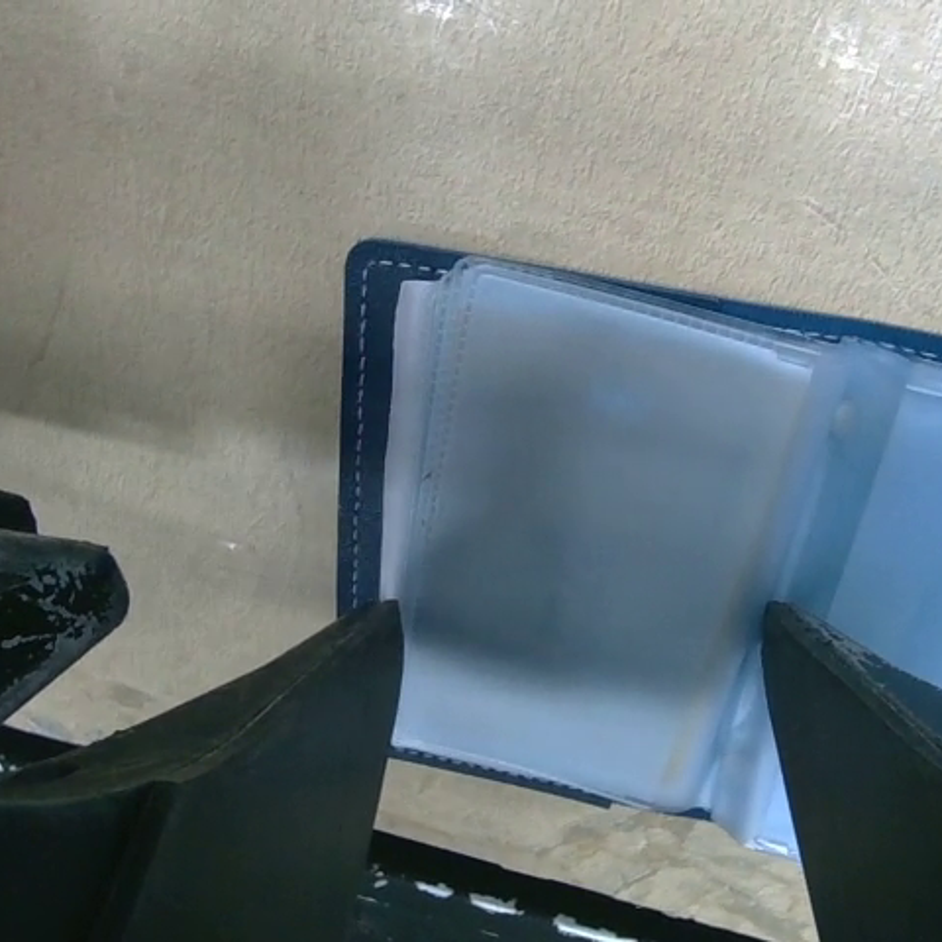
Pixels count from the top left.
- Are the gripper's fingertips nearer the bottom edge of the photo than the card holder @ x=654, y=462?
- Yes.
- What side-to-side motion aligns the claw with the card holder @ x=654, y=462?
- Right 0.5 in.
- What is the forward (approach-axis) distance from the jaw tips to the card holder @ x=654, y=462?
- 0.6 in.
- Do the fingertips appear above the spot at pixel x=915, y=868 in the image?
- Yes.
